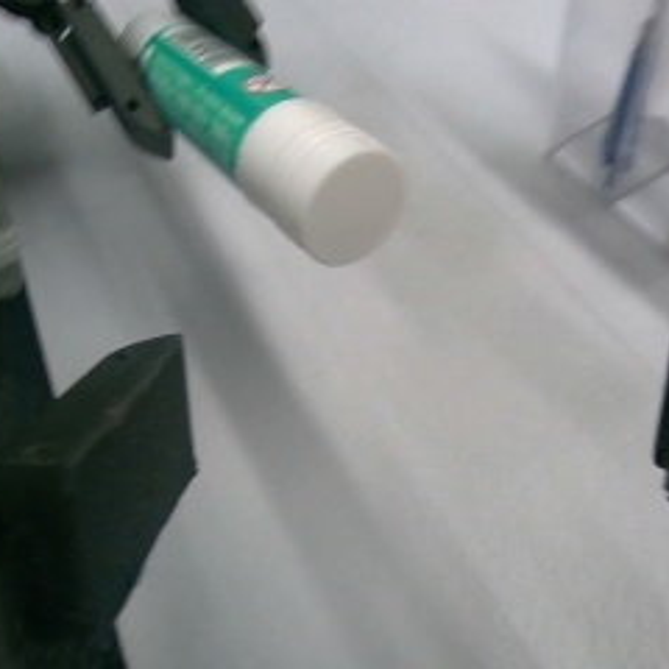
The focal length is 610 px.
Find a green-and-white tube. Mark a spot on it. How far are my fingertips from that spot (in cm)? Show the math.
Where the fingertips would meet: pixel (416, 380), depth ≈ 11.2 cm
Green-and-white tube: pixel (319, 174), depth ≈ 11.3 cm
Ahead = object depth - fingertip depth = 11.3 - 11.2 = 0.1 cm
Right of the fingertips ≈ -1.8 cm
Down from the fingertips ≈ -3.8 cm
Straight-line distance = sqrt(ahead^2 + right^2 + down^2) = sqrt(0.1^2 + (-1.8)^2 + (-3.8)^2) = 4.2 cm
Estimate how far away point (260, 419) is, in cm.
22.8
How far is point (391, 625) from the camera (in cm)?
18.5
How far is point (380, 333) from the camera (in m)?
0.241
